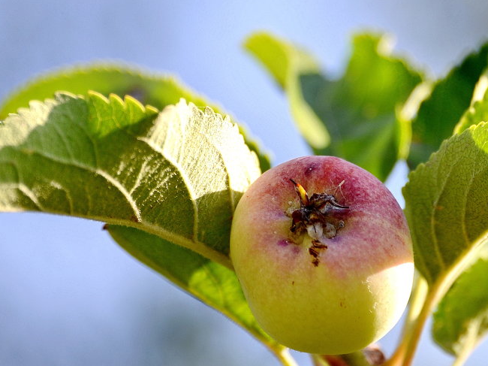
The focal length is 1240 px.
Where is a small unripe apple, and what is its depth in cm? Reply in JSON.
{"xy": [322, 255], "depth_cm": 21.6}
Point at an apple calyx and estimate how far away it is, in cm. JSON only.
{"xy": [315, 219], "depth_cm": 21.8}
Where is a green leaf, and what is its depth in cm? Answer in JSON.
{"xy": [109, 169], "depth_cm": 21.5}
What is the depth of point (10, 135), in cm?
20.3
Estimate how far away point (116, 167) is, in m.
0.216
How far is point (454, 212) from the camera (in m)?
0.229
